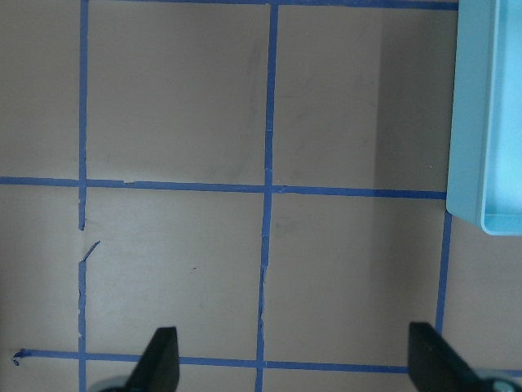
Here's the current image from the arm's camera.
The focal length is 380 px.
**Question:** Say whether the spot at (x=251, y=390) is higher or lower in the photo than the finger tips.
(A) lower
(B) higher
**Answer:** (A)

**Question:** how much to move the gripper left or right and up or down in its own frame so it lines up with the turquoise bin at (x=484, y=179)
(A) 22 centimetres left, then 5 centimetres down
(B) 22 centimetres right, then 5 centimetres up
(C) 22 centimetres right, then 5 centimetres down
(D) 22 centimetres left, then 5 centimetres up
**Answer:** (B)

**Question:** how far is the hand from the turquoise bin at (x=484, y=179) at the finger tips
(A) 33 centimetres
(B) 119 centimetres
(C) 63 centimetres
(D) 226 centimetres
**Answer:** (A)

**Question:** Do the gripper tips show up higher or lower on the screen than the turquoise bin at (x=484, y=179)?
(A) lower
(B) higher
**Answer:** (A)

